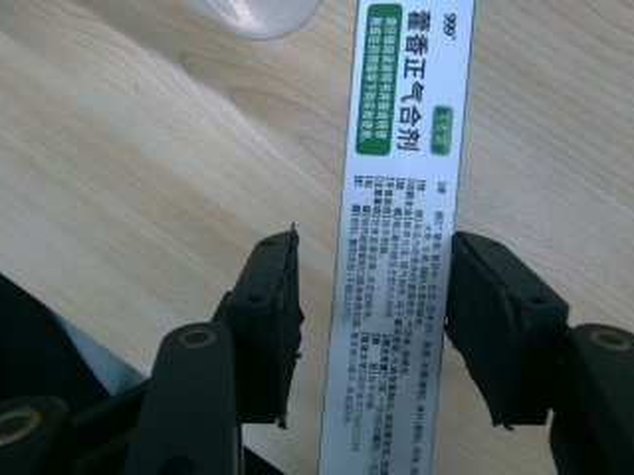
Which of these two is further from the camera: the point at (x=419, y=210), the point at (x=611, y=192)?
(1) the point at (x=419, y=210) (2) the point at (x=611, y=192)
(2)
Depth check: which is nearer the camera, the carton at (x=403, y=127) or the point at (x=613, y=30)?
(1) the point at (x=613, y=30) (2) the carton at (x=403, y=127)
(2)
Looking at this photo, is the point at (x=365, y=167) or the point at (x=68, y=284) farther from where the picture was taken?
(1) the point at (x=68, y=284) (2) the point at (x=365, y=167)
(1)
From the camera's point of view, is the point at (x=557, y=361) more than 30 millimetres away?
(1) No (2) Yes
(2)
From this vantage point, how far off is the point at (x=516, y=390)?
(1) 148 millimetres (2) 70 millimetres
(2)
